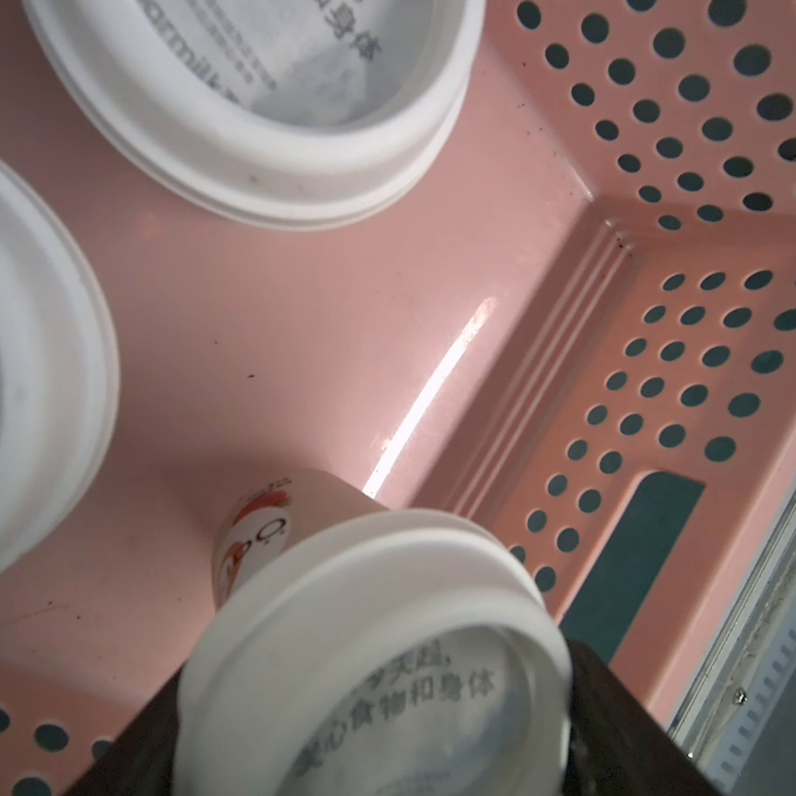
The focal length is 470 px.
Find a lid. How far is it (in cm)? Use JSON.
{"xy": [330, 688], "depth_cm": 6.5}
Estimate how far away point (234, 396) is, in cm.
14.4
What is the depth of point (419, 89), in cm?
7.8
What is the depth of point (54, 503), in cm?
7.1
